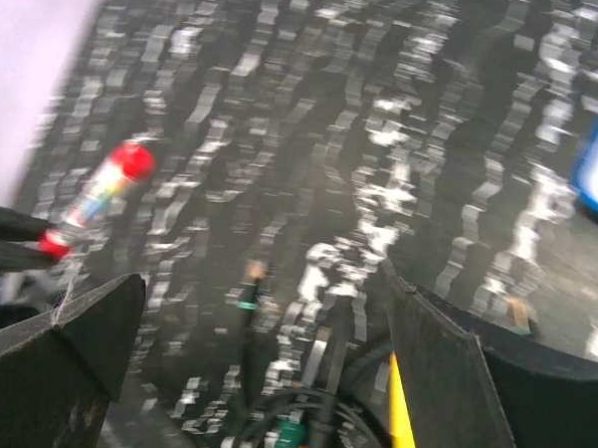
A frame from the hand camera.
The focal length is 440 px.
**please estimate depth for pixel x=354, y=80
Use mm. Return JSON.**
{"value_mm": 392}

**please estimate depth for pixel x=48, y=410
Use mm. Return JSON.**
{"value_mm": 86}

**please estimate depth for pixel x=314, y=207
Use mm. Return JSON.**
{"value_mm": 383}

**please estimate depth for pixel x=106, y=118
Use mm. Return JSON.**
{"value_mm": 594}

